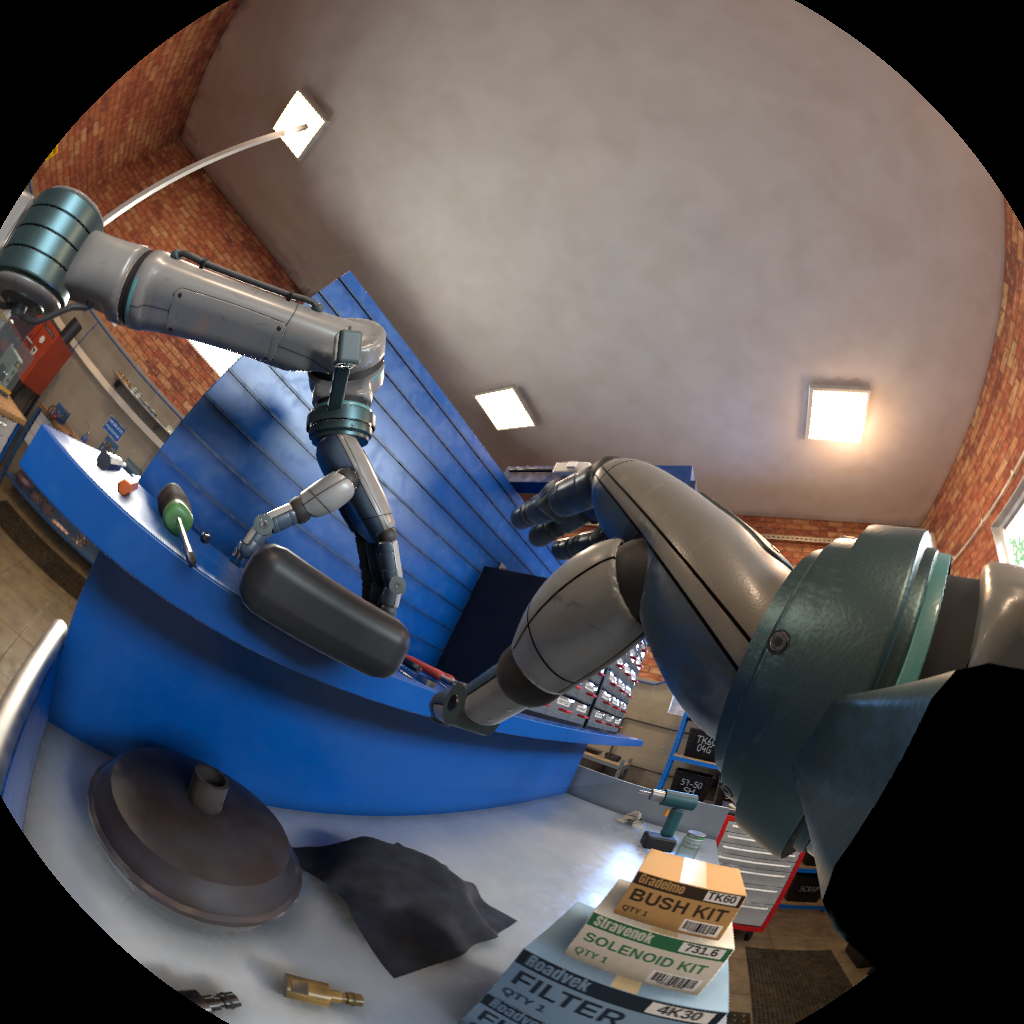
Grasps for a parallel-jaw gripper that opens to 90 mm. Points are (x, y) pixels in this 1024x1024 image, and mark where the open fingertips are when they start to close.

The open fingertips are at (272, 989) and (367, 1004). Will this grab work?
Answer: Yes

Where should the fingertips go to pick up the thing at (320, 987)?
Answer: [[275, 984], [366, 1007]]

